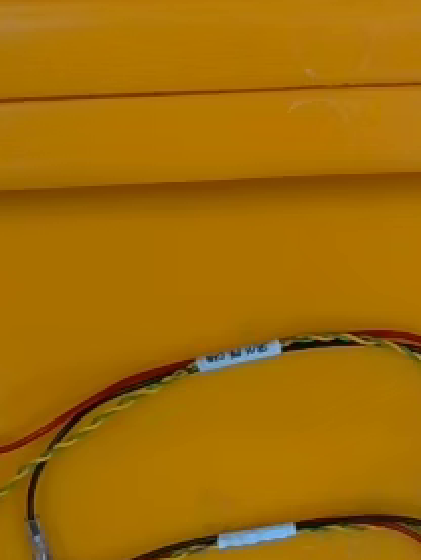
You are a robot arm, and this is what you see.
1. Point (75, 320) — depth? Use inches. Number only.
9
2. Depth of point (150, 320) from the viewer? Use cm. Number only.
22
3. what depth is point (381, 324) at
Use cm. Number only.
22
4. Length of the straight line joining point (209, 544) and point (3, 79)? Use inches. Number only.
6
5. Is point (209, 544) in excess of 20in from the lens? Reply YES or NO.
NO
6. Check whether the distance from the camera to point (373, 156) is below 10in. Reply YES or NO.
YES
